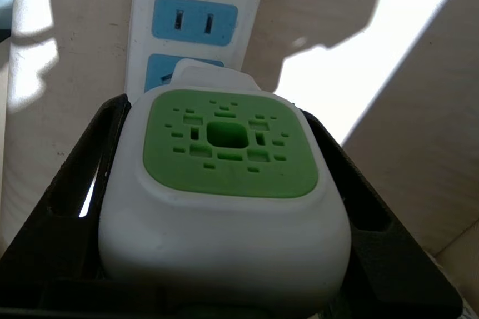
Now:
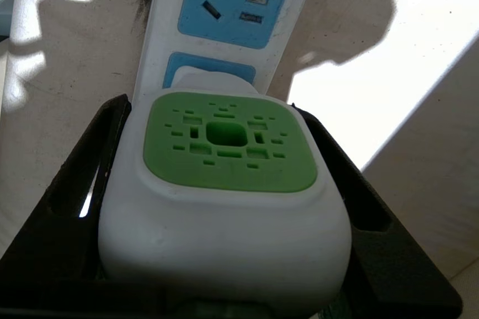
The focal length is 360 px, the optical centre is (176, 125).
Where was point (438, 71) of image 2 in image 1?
[427, 13]
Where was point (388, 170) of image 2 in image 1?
[385, 120]
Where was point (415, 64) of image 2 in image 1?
[404, 5]
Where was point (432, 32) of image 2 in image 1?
out of view
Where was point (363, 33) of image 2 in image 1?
out of view
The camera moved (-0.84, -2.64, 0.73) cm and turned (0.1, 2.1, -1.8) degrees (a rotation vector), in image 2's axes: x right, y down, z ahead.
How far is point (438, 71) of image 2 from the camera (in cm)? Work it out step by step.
In image 1: (427, 13)
Lens distortion: too large to triangulate
Depth ~ 18.1 cm
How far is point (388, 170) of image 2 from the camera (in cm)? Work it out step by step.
In image 1: (385, 120)
Lens distortion: small
Without the rotation = (385, 120) rotated by (-0.1, -2.1, 1.8) degrees = (368, 127)
Disparity in y = 127 - 170 = -43 px
Pixels from centre = 127 - 125 = 2 px
Depth = (focal length * move down - pixels from centre * move ahead) / disparity = (360 * (-2.64) - 2 * 0.73) / (-43) = (-950.4 - 1.46) / (-43) = -951.86 / (-43) = 22.1 cm
